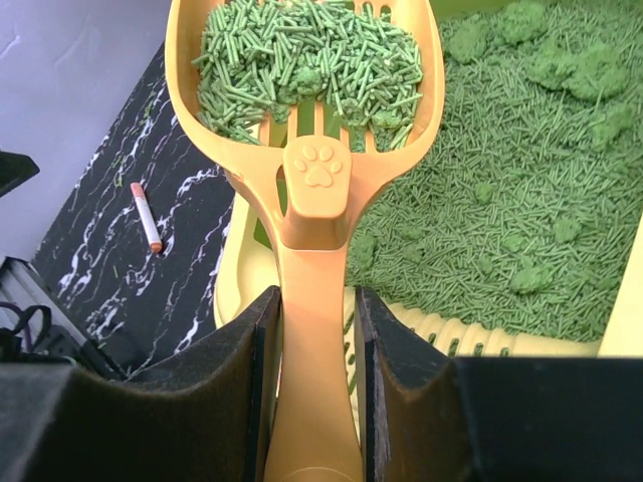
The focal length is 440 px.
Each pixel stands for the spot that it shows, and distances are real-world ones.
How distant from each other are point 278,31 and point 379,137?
0.06 metres

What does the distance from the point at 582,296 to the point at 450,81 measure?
0.616 ft

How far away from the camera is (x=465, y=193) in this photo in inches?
12.41

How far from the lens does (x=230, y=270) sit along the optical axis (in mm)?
286

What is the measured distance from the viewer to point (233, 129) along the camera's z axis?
0.536 feet

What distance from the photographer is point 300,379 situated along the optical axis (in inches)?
4.70

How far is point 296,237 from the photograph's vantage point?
0.13 metres

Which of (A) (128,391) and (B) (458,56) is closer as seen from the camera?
(A) (128,391)

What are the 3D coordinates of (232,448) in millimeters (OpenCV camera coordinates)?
(-18, 42, 89)

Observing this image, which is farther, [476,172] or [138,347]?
[138,347]

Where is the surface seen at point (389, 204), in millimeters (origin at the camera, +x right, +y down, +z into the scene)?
(53, -28, 337)

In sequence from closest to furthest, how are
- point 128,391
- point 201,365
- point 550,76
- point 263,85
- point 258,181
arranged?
point 128,391, point 201,365, point 258,181, point 263,85, point 550,76

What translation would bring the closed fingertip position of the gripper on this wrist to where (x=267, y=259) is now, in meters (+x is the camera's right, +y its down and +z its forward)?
(-0.035, -0.007, 0.146)

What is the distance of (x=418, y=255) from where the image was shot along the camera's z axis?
312mm

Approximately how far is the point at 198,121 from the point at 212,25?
0.143 feet

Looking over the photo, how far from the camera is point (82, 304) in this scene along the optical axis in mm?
547

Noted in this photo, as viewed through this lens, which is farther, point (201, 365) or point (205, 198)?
point (205, 198)

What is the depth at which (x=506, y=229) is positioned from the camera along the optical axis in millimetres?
288

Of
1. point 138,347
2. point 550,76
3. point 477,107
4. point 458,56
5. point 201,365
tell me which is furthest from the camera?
point 138,347

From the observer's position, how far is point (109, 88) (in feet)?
2.32

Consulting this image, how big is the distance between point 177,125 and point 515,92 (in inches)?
17.08

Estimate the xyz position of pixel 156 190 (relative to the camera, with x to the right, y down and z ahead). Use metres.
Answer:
(-0.205, -0.063, 0.551)

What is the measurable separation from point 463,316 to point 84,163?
0.63 meters

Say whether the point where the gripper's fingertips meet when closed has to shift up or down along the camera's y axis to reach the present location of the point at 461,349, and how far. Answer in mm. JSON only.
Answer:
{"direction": "down", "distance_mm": 33}

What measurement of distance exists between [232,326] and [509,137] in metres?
0.27

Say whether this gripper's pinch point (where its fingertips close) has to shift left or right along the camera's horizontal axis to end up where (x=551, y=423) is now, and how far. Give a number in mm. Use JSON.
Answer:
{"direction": "right", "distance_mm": 18}

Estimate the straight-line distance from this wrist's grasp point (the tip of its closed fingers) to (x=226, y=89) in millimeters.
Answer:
84
